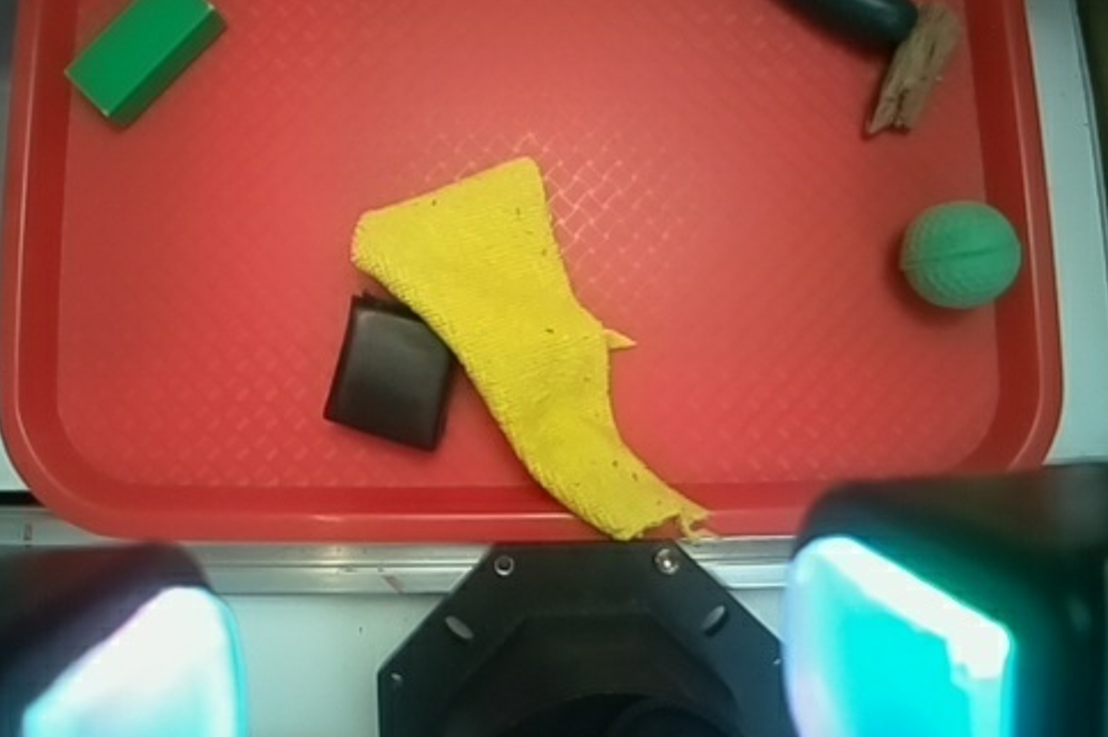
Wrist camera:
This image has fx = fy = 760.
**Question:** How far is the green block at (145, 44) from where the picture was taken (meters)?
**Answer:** I'd estimate 0.295 m.

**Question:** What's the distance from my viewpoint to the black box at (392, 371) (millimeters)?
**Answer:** The depth is 273 mm.

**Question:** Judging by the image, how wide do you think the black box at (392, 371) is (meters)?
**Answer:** Close to 0.041 m.

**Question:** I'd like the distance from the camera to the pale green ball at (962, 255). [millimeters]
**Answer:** 285 mm.

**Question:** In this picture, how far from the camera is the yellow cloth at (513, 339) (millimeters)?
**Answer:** Around 281 mm.

